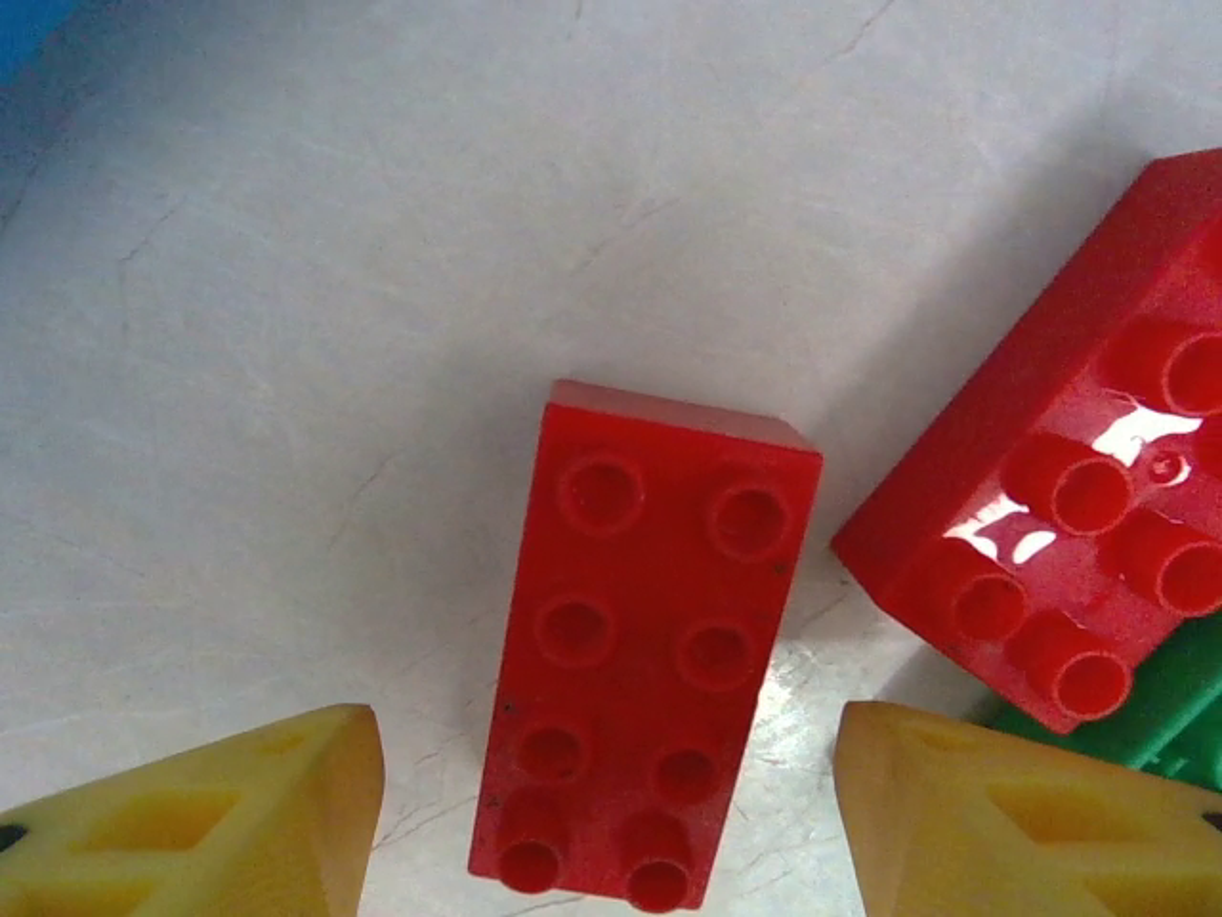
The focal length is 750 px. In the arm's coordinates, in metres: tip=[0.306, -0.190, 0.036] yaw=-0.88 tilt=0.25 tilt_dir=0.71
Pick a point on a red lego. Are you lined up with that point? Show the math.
Red lego: pixel (650, 640)
Going straight down, the gripper lands at: (606, 744)
Error right in the image ≈ 0.005 m
Error up in the image ≈ 0.014 m
Image right, in the arm's axes = (cos(yaw), sin(yaw)) = (cos(-0.88), sin(-0.88)) = (0.637, -0.771)
Image up, in the arm's axes = (-sin(yaw), cos(yaw)) = (0.771, 0.637)
Move = error right × image right + error up × image up = 0.005 × (0.637, -0.771) + 0.014 × (0.771, 0.637) = (0.014, 0.005) m
New position = tip + move = (0.306, -0.190) + (0.014, 0.005) = (0.320, -0.185) m
Length of the move = √(0.014² + 0.005²) = 0.015 m
Lined up (within 0.02 m)? 0.015 < 0.02, so yes
